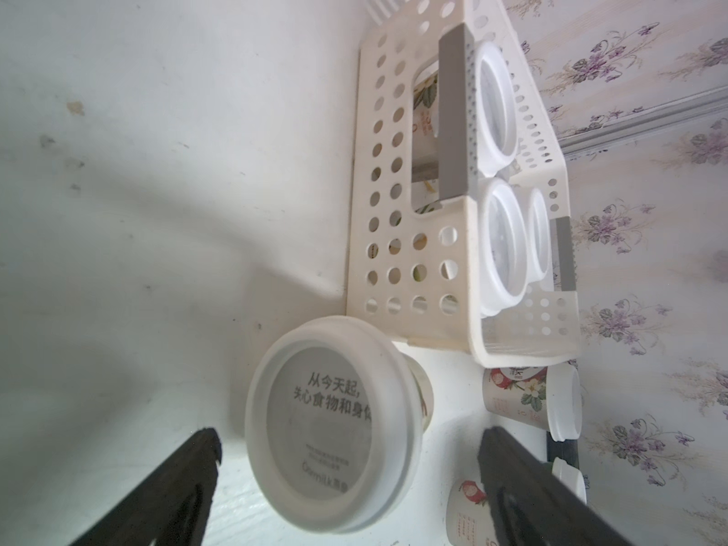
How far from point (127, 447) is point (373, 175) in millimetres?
162

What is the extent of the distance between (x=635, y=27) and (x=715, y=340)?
560 mm

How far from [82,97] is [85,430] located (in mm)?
100

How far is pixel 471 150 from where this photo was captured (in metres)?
0.13

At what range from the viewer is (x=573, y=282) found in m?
0.34

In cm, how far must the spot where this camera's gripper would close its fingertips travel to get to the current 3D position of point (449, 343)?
5.7

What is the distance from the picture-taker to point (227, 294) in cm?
12.9

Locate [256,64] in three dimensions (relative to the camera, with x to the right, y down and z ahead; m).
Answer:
(-0.053, -0.096, 0.148)

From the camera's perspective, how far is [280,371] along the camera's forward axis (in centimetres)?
11.5

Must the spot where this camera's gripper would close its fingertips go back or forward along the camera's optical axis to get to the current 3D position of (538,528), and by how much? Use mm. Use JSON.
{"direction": "back", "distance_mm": 25}

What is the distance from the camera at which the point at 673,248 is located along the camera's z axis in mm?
673

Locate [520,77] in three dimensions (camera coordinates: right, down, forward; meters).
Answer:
(0.130, -0.152, 0.258)

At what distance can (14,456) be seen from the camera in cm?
8.0

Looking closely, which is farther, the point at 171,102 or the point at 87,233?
the point at 171,102

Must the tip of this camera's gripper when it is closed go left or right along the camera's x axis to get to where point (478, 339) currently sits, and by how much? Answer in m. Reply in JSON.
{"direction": "right", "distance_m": 0.048}

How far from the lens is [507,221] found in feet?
0.59

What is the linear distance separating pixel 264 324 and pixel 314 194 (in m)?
0.07

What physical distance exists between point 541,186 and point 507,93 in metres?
0.22

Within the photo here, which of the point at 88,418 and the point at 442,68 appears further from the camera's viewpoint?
the point at 442,68

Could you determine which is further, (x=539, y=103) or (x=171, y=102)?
(x=539, y=103)

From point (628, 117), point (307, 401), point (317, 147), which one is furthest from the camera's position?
point (628, 117)

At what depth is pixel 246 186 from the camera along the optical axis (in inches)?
5.48

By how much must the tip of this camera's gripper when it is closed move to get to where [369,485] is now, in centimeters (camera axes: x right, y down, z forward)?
(0.5, 1.0, -0.4)

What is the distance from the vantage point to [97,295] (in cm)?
9.6

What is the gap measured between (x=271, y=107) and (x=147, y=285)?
10.0 cm

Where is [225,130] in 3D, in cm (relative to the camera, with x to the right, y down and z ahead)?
(-6.2, -6.0, 13.4)

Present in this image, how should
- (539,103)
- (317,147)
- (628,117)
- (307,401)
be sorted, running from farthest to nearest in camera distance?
(628,117) > (539,103) > (317,147) > (307,401)
